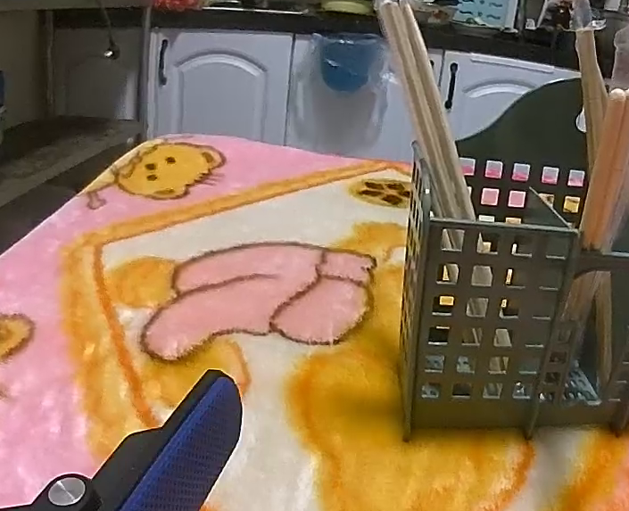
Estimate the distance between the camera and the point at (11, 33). 130.0 cm
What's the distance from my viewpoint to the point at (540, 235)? 19.9 cm
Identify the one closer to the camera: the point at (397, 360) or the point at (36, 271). the point at (397, 360)
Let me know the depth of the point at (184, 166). 60.4 cm
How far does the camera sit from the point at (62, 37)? 145.1 cm
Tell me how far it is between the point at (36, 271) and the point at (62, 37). 138.9 cm
